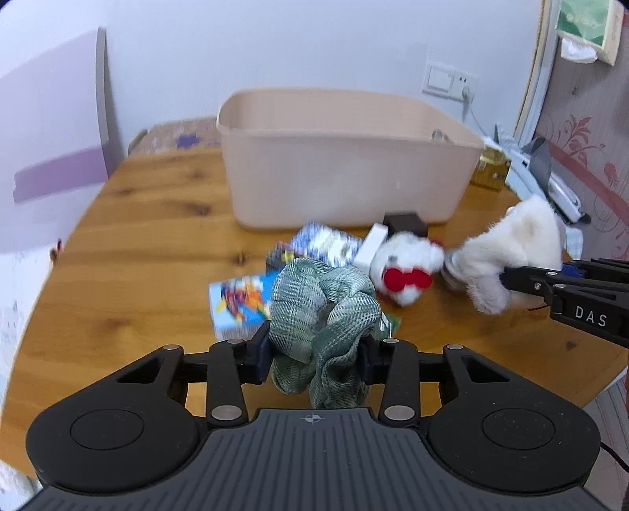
Is it the case that the cartoon box at (240, 307) lies farther from the camera than the counter at (130, 275)? Answer yes or no.

No

Estimate the distance between the camera and the spot at pixel (243, 285).

23.4 cm

What's the range from the camera to the green plaid scrunchie at (320, 311)?

13.1 cm

How far is the white plush toy at (511, 252) from where the picture was taken?

16.7 cm

